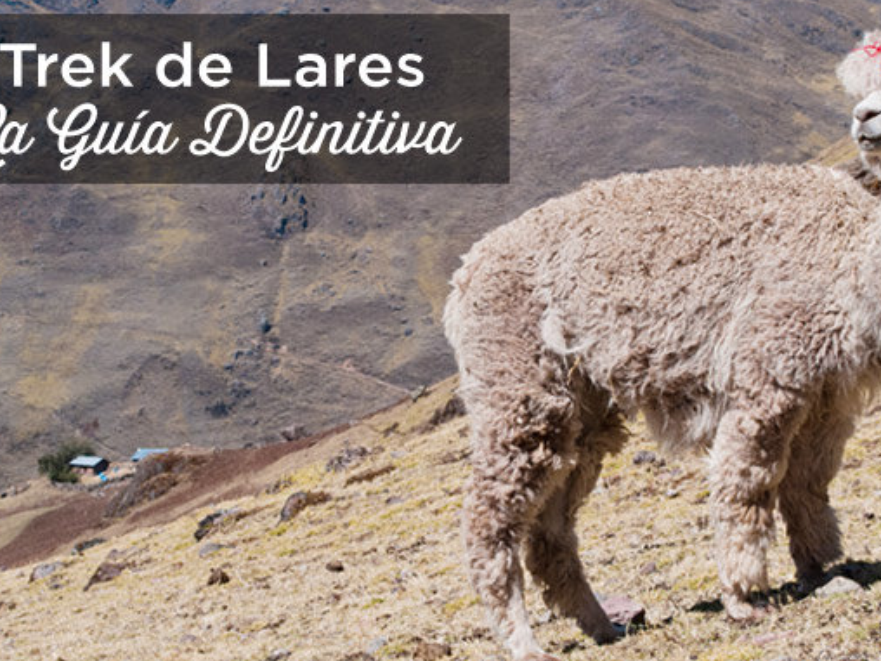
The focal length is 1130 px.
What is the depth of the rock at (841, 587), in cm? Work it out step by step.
Edges: (814, 592), (859, 584)
Physical size ≈ 36.1 cm
Size in the image = √((859 - 814)² + (592 - 584)²) = 46 px
Depth = focal length · physical size / size in the image = 1130 · 36.1 / 46 = 886.8 cm
